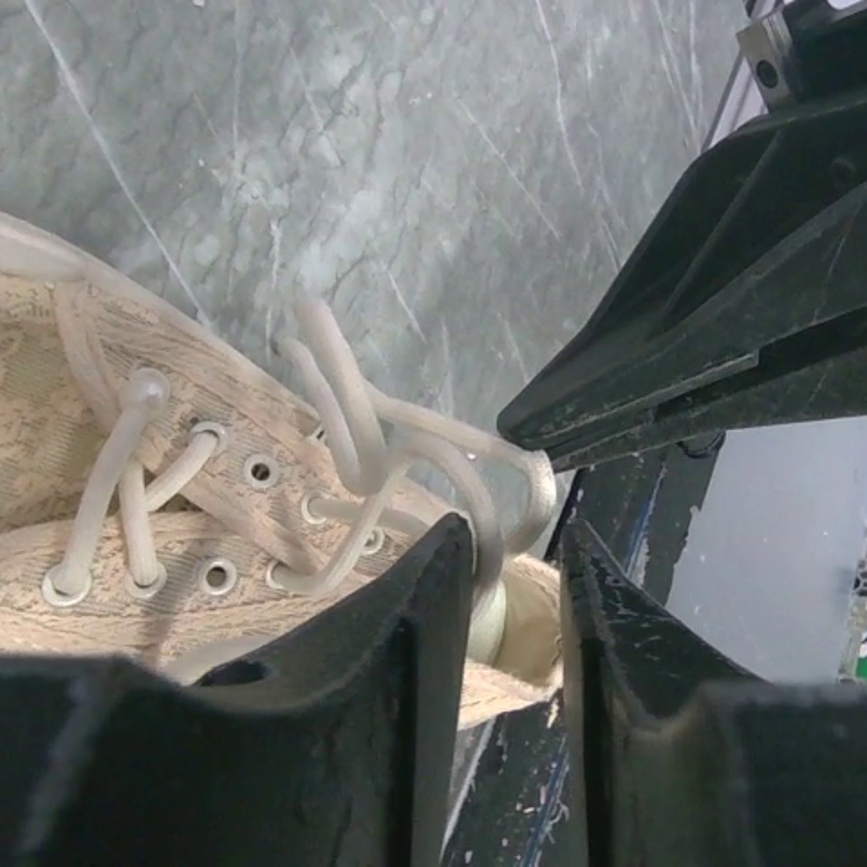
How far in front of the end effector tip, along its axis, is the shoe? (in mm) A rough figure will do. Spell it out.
Twenty-nine millimetres.

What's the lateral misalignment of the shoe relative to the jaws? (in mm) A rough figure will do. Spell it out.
One hundred eight millimetres left.

